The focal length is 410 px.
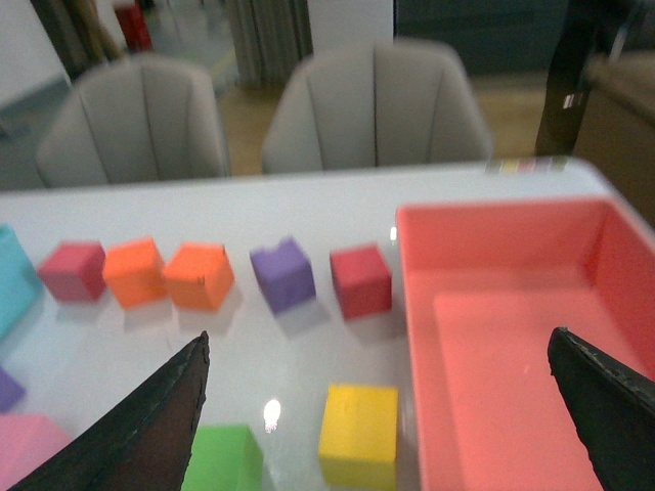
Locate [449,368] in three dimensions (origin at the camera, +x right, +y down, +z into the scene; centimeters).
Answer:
(12.7, 12.4, 42.5)

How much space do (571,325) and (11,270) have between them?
0.700 metres

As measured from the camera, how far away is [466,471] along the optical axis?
34.6 centimetres

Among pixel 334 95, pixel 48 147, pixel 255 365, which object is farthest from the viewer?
pixel 48 147

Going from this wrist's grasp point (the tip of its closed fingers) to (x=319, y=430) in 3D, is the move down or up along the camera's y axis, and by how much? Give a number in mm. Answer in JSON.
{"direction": "down", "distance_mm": 150}

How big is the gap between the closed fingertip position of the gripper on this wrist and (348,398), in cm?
26.4

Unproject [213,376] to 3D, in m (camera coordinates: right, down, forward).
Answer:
(-0.128, 0.140, 0.451)

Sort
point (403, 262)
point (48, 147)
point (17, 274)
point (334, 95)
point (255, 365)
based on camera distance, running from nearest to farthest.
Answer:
point (403, 262), point (255, 365), point (17, 274), point (334, 95), point (48, 147)

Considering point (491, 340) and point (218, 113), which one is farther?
point (218, 113)

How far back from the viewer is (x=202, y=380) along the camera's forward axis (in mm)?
96

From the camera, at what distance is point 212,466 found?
0.311m

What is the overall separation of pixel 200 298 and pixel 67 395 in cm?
17.7

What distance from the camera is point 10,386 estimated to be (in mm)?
440

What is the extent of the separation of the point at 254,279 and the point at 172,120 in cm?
57.3

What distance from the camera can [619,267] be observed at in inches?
17.15

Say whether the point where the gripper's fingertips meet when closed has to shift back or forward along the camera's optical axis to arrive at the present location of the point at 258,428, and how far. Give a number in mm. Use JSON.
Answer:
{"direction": "forward", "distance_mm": 298}

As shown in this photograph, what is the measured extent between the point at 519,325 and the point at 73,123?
3.436ft

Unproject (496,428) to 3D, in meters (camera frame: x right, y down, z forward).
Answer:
(0.155, 0.163, 0.372)

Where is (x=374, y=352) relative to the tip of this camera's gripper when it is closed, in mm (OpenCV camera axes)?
(43, 91, 353)

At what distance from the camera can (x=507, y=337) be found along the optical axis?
0.447 m

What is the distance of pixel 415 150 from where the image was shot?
90.8cm

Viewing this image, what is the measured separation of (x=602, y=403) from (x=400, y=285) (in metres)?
0.445

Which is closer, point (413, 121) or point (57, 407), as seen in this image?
point (57, 407)

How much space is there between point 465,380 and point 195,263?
33.8 cm

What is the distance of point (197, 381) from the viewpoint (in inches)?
3.65

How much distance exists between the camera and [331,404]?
13.43 inches

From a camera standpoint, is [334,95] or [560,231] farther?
[334,95]
